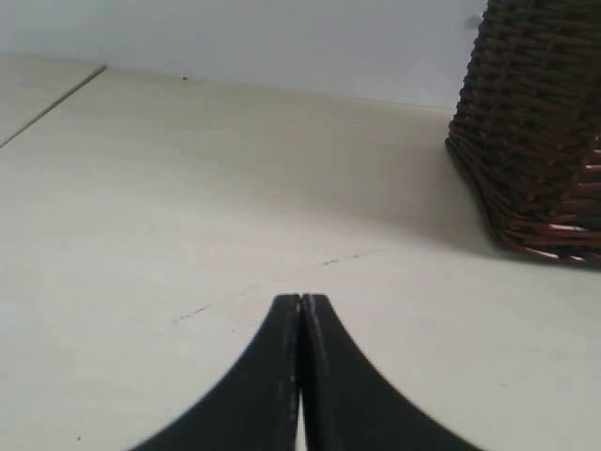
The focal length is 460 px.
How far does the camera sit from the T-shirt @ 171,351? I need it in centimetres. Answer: no T-shirt visible
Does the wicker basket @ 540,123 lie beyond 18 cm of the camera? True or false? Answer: true
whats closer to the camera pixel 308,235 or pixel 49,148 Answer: pixel 308,235
